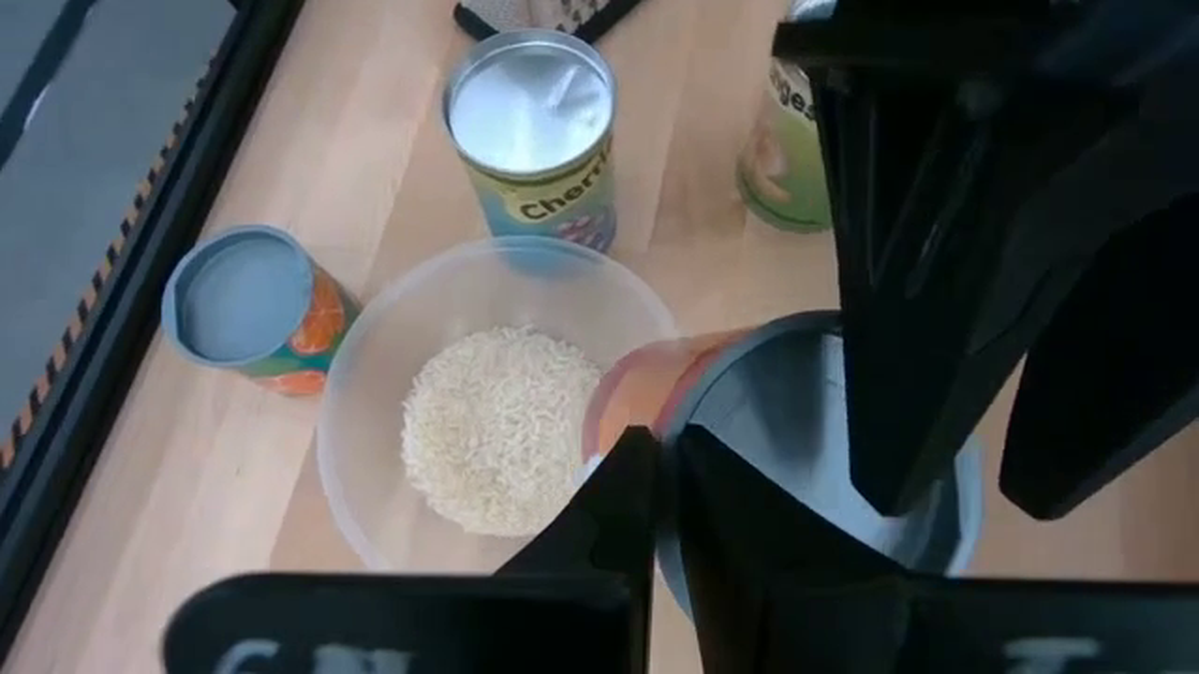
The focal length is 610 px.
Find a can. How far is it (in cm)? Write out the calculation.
Location: (259, 311)
Endpoints: (229, 367), (290, 239)
Size in pixels = √((290 - 229)² + (367 - 239)²) = 142 px
True size ≈ 6.0 cm
Depth = focal length · true size / size in pixels = 610 · 6.0 / 142 = 25.8 cm
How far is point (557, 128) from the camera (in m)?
0.231
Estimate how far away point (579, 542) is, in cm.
6.5
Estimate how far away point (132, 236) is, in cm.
30.6
